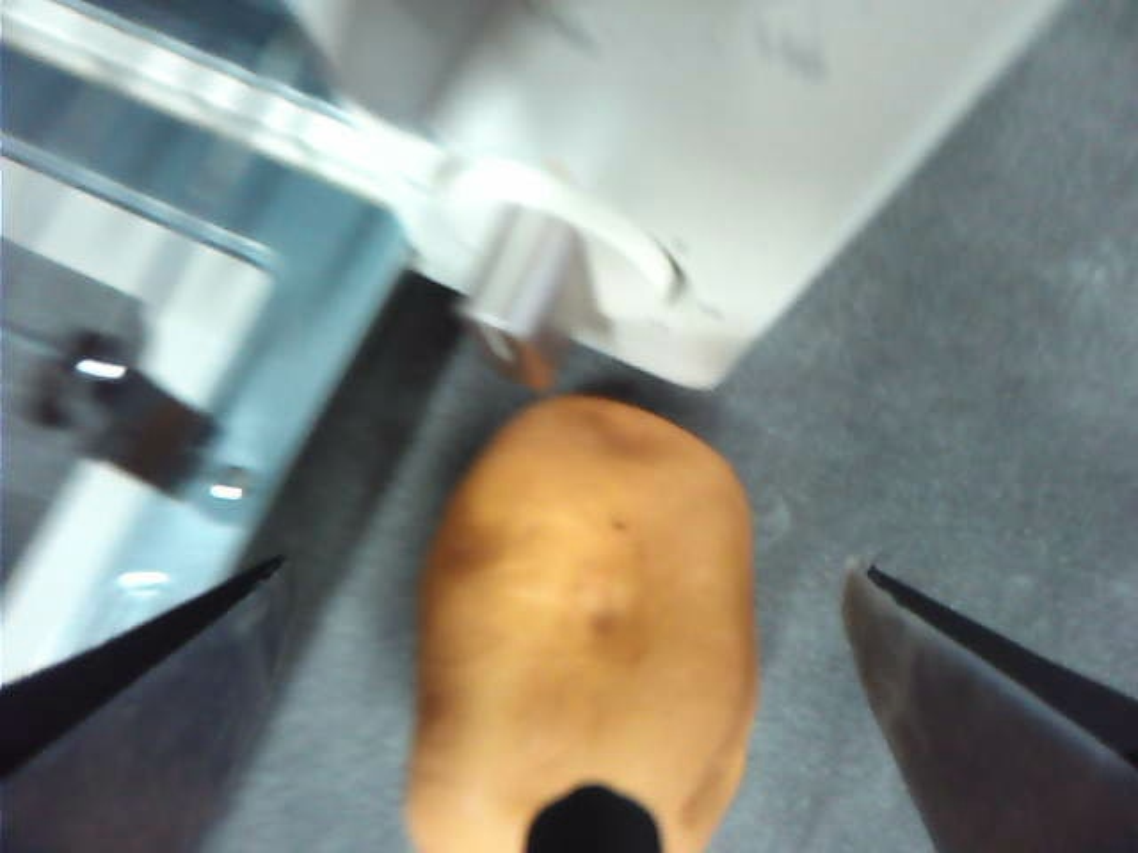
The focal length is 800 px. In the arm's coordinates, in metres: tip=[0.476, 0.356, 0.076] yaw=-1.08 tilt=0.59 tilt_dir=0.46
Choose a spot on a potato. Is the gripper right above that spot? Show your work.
Potato: pixel (587, 622)
Going straight down, the gripper lands at: (583, 578)
Gap right in the image ≈ 0.001 m
Gap up in the image ≈ -0.007 m
Image right, in the arm's axes = (cos(yaw), sin(yaw)) = (cos(-1.08), sin(-1.08)) = (0.471, -0.882)
Image up, in the arm's axes = (-sin(yaw), cos(yaw)) = (0.882, 0.471)
Move = gap right × image right + gap up × image up = 0.001 × (0.471, -0.882) + (-0.007) × (0.882, 0.471) = (-0.006, -0.004) m
Goal = tip + move = (0.476, 0.356) + (-0.006, -0.004) = (0.470, 0.352) m
Length of the move = √((-0.006)² + (-0.004)²) = 0.007 m
Lined up (within 0.02 m)? 0.007 < 0.02, so yes
